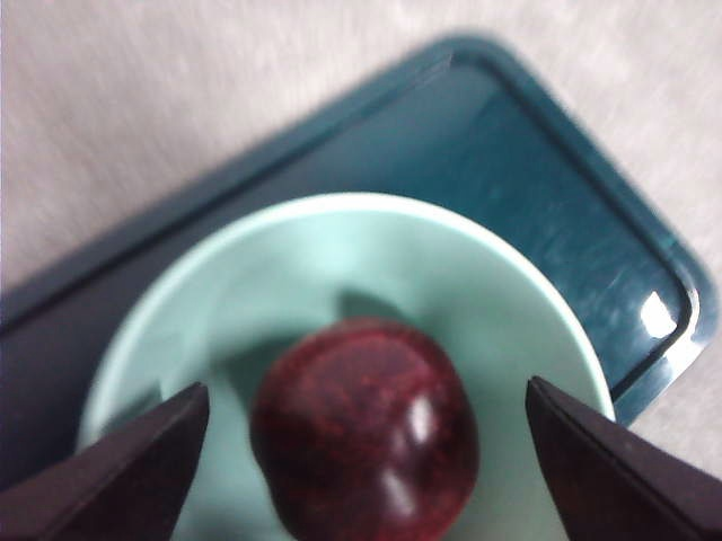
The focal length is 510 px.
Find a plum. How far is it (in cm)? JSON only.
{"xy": [368, 429], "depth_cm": 11.5}
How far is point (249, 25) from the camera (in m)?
0.21
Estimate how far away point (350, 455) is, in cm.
11.4
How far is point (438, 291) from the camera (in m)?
0.16
